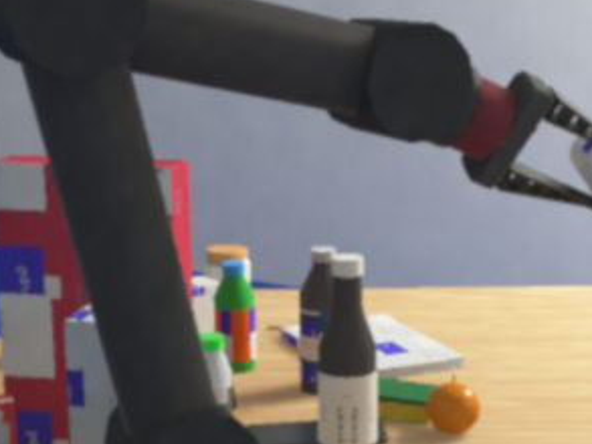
| less depth (the point at (417, 140) vs the bottle located at (237, 317)) | The point at (417, 140) |
| distance from camera to the point at (53, 390) | 138 cm |
| the point at (285, 19) camera depth | 106 cm |
| farther object (the point at (415, 73) | the point at (184, 190)) | The point at (184, 190) |
| viewer distance to the point at (85, 317) | 119 cm |
| camera range to the point at (144, 164) | 102 cm |
| range the point at (144, 164) to the bottle located at (237, 317) | 66 cm |
